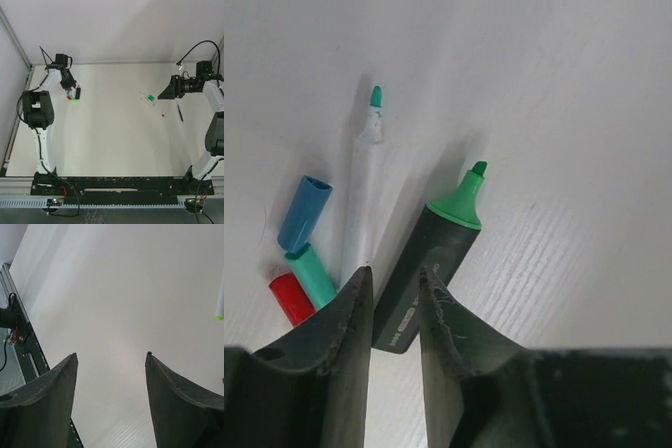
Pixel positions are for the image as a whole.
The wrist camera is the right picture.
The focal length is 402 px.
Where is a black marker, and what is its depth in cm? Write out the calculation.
Pixel: (427, 256)
Edge pixels: (374, 348), (485, 163)
Apparent size = √((485 - 374)² + (348 - 163)²) = 216 px
Physical size ≈ 10.1 cm
Depth = focal length × physical size / apparent size = 402 × 10.1 / 216 = 18.8 cm
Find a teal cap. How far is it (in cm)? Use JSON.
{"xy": [310, 277], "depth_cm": 17.3}
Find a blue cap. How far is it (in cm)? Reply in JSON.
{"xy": [305, 214], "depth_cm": 16.2}
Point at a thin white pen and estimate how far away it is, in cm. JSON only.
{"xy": [359, 196], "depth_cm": 16.8}
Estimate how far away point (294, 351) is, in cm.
7.3
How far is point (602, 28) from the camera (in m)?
0.16
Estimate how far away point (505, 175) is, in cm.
18.0
